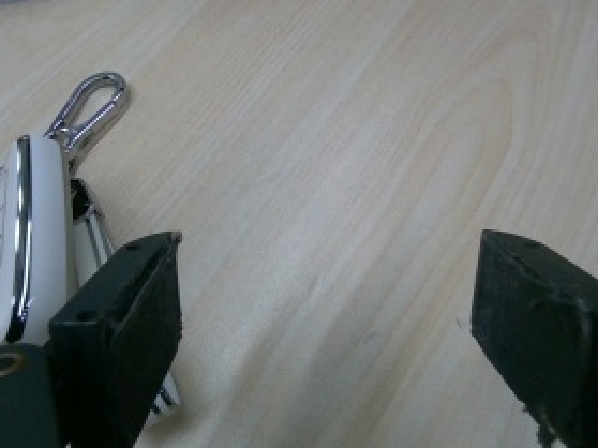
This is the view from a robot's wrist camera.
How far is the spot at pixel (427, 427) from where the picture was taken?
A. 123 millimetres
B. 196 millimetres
A
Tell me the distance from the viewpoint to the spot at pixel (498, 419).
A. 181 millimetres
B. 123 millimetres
B
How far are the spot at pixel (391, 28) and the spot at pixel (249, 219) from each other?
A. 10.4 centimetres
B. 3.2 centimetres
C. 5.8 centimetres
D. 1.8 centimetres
A
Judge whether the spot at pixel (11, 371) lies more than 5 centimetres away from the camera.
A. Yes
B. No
A
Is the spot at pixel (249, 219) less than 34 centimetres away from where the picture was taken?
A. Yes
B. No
A
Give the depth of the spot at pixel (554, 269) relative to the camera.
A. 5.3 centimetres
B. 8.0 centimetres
B
